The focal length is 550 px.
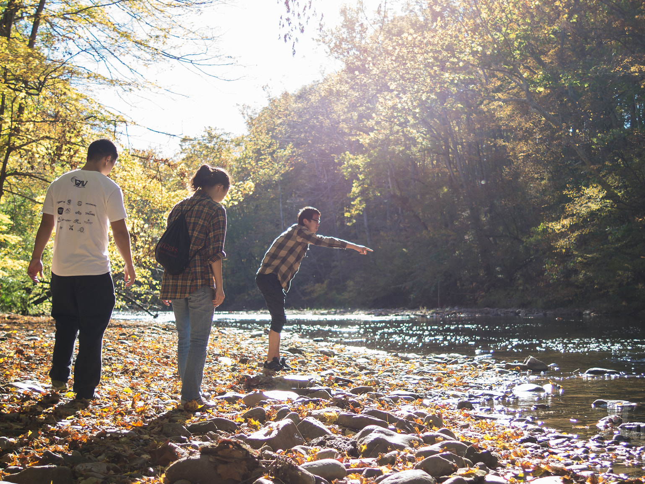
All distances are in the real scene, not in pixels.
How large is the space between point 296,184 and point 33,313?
31.2 metres

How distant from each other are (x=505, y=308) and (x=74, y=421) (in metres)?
22.5

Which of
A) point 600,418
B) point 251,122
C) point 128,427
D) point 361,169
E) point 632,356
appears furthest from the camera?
point 361,169

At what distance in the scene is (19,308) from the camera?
16.3 metres

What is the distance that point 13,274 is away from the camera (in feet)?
47.3

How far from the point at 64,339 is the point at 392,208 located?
35726 mm

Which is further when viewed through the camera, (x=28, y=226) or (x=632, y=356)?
(x=28, y=226)

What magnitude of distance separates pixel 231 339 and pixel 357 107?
97.1 ft

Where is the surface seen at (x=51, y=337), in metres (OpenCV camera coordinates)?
(-3.94, 1.39, 8.39)

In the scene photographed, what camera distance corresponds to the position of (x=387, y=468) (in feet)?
9.75

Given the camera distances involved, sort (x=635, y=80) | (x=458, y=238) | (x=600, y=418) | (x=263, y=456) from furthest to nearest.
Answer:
(x=458, y=238) → (x=635, y=80) → (x=600, y=418) → (x=263, y=456)

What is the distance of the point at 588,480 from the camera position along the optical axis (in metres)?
2.93

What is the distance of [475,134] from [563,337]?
19.5 m

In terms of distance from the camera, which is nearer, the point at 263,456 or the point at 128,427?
the point at 263,456

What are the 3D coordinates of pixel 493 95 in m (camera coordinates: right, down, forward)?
(7.53, -6.47, 23.89)

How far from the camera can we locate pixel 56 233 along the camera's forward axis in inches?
160

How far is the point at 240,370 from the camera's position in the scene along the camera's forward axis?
20.7 ft

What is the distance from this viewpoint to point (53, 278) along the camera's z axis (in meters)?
4.02

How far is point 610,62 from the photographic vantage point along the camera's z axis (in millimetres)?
20237

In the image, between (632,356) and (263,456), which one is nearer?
(263,456)

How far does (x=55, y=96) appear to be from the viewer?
896 cm

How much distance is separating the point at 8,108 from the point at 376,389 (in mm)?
8419

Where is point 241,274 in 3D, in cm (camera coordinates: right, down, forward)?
(-686, 281, 4804)
